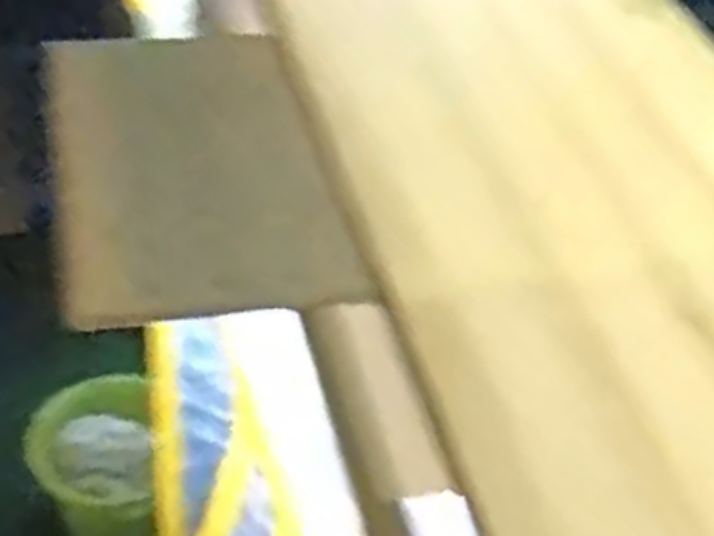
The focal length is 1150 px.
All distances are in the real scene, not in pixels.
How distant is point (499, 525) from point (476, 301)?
116 mm

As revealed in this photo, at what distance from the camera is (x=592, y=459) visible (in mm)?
555

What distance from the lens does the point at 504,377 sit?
0.573m

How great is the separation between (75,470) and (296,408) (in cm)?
68.8

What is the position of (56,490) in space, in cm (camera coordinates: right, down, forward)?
(-43.6, 32.3, 165.1)

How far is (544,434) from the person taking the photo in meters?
0.561

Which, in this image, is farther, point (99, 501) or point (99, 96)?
point (99, 501)

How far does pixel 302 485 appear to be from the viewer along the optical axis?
3.443 ft

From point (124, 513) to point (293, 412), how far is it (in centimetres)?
69.1

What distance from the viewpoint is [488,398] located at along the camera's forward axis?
1.862ft

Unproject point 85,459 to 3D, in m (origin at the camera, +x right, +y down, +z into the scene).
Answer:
(-0.397, 0.280, 1.667)

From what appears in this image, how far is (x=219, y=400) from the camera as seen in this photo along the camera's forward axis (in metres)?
1.163

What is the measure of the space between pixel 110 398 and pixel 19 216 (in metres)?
0.691

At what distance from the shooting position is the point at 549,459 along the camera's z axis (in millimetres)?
555

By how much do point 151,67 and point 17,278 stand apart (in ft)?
4.186

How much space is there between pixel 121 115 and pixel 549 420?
532mm

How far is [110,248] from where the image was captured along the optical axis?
2.840 ft

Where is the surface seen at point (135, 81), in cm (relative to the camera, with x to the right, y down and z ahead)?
(-19.2, -16.1, 99.0)

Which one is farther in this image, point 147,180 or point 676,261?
point 147,180

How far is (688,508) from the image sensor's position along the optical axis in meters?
0.538

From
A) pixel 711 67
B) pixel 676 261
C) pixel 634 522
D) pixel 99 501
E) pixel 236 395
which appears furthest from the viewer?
pixel 99 501

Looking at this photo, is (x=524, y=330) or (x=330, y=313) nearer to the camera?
(x=524, y=330)

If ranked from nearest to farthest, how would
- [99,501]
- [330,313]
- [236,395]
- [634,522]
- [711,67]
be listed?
[634,522] → [330,313] → [711,67] → [236,395] → [99,501]
